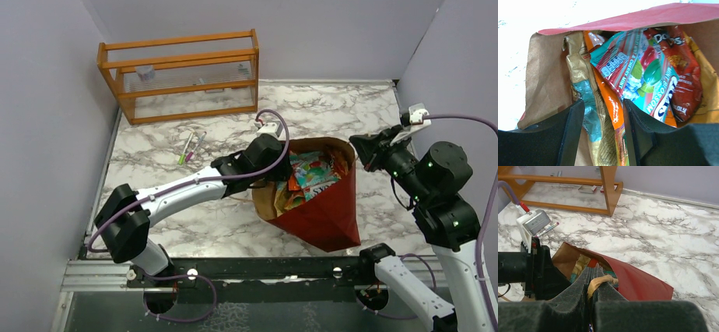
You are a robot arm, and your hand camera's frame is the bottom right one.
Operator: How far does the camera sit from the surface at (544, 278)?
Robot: It's about 30.4 cm away.
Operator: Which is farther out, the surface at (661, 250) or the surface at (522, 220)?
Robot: I'd go with the surface at (661, 250).
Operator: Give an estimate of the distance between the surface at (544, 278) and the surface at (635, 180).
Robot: That's roughly 58.8 cm.
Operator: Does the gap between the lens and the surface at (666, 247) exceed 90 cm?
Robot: No
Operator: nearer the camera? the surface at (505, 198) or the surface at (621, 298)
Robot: I'd say the surface at (621, 298).
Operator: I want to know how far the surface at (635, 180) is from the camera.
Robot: Looks like 73.3 cm.
